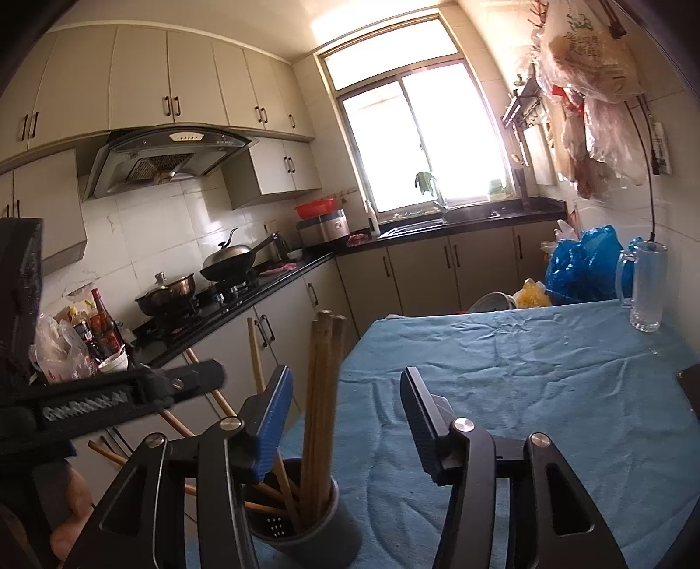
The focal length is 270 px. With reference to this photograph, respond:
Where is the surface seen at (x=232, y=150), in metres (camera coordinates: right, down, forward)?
(-0.613, -0.827, 1.203)

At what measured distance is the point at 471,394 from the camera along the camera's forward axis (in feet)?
1.089

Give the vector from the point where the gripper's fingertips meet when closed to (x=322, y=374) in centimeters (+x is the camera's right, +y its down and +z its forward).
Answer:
(-1.6, 1.2, 4.5)

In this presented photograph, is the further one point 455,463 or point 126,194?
point 126,194

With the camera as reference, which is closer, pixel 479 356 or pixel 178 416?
pixel 479 356

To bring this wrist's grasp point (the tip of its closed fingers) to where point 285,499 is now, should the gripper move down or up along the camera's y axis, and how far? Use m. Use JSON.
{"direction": "down", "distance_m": 0.124}

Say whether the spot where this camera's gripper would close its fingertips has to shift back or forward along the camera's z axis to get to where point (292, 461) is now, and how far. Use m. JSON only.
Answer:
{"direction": "forward", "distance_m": 0.064}

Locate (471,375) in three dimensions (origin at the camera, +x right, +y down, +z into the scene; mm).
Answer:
(194, 112, 368)

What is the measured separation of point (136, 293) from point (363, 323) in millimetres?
1420

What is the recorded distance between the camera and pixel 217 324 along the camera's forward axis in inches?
36.45

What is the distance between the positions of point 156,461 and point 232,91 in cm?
184.7

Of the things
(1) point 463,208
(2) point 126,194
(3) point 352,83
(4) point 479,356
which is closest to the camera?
(4) point 479,356

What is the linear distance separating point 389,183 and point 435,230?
0.855 metres

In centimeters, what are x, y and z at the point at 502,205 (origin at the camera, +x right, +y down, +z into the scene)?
(109.0, -66.8, 155.0)

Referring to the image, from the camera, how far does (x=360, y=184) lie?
6.502 feet

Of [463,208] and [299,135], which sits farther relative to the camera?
[299,135]

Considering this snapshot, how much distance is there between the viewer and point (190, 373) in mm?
126

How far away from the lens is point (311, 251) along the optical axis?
1742 mm

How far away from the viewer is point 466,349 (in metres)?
0.435

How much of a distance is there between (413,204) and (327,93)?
1204 millimetres

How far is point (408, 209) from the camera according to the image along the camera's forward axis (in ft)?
6.562

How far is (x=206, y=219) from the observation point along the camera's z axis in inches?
57.82

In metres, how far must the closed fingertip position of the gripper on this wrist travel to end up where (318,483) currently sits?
0.109

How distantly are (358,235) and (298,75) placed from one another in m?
1.611

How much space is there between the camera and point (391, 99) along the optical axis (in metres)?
1.662

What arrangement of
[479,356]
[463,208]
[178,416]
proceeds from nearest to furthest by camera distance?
[479,356] → [178,416] → [463,208]

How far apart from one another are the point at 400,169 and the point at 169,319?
1877 millimetres
